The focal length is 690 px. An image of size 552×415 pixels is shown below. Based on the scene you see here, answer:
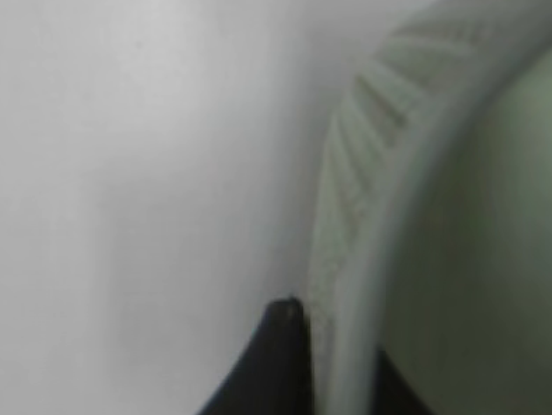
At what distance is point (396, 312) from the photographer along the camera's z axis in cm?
18.3

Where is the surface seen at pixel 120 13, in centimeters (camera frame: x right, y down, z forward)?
(-4.1, -5.2, 18.2)

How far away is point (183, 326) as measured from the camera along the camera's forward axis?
21.3cm

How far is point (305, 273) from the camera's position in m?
0.207

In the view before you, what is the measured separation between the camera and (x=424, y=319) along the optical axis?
18.4 centimetres

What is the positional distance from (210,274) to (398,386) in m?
0.123

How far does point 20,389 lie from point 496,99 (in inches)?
6.49

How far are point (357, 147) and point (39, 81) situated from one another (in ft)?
0.288

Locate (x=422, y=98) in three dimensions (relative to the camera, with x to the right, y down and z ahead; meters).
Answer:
(0.037, -0.028, 0.173)

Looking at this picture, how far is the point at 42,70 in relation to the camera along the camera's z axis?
18.7 cm

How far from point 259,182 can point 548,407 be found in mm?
102

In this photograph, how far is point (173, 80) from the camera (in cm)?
18.9

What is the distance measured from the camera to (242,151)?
0.642ft

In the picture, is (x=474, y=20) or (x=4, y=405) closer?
(x=474, y=20)

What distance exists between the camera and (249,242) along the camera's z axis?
205mm

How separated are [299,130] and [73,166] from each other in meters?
0.065

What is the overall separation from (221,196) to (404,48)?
6.7 centimetres

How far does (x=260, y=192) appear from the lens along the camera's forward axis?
0.200 metres

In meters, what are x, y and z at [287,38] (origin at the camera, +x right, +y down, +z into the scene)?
(0.003, -0.046, 0.185)
